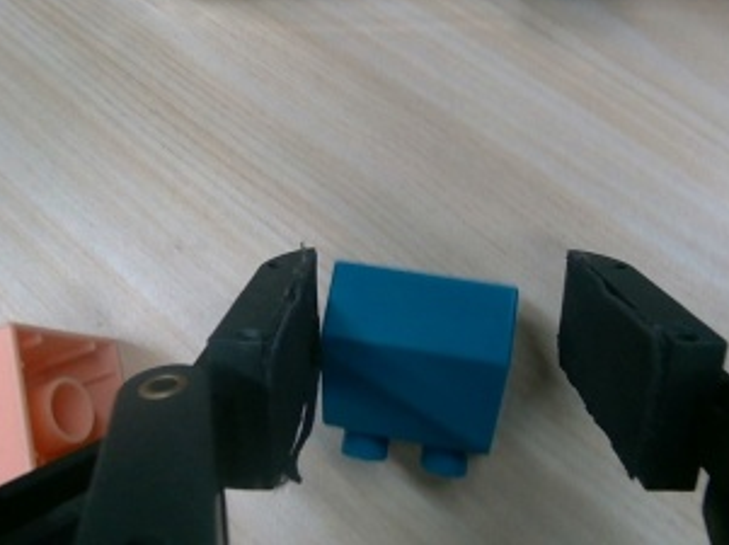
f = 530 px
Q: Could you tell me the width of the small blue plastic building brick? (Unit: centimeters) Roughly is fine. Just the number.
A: 3
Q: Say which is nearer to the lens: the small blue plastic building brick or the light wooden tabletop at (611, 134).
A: small blue plastic building brick
